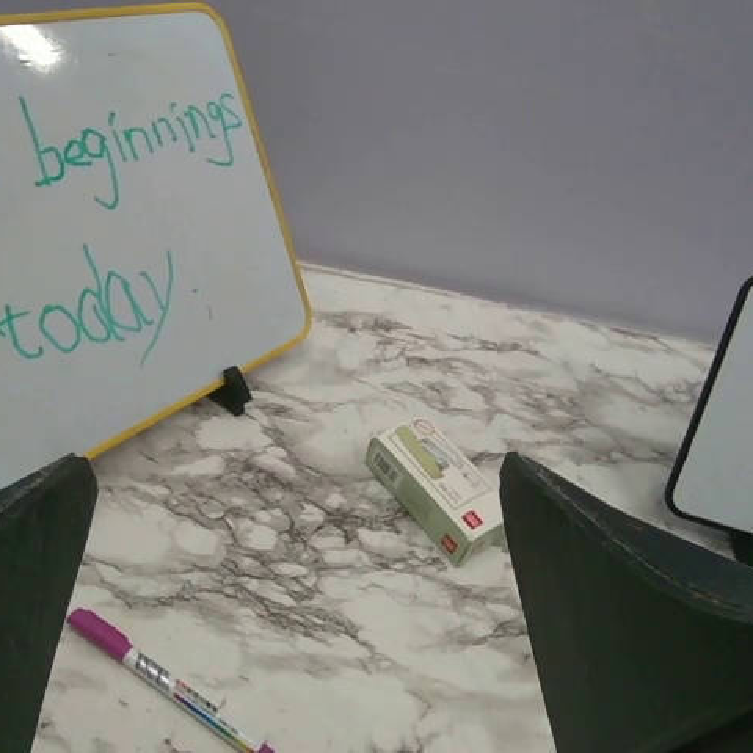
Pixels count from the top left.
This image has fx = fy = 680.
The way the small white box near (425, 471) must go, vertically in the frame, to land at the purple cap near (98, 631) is down.
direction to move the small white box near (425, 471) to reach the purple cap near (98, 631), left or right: left
